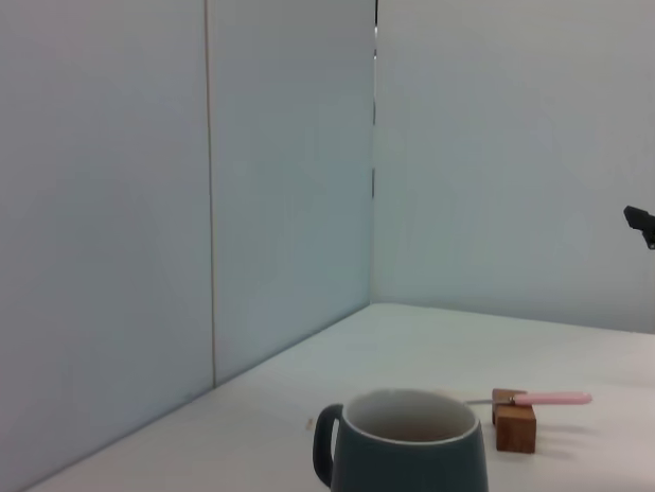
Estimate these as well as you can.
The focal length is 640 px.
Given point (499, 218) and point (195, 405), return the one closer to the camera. point (195, 405)
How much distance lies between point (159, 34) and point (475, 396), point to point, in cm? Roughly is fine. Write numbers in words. forty-four centimetres
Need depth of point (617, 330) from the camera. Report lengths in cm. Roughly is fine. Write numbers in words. eighty-five centimetres
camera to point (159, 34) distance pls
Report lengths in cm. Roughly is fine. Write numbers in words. fifty-four centimetres
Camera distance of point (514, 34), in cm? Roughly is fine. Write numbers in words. eighty-seven centimetres
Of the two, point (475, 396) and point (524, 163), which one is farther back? point (524, 163)
